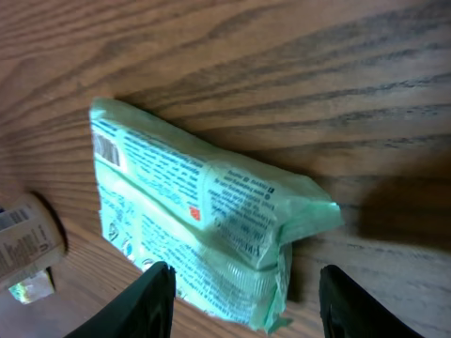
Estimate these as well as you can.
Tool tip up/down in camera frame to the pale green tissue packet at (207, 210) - up
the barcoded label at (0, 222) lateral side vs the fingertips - left
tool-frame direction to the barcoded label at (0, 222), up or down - down
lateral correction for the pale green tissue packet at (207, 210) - left
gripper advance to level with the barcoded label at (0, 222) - 11cm
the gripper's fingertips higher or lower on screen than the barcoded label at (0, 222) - lower
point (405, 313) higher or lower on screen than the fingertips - lower
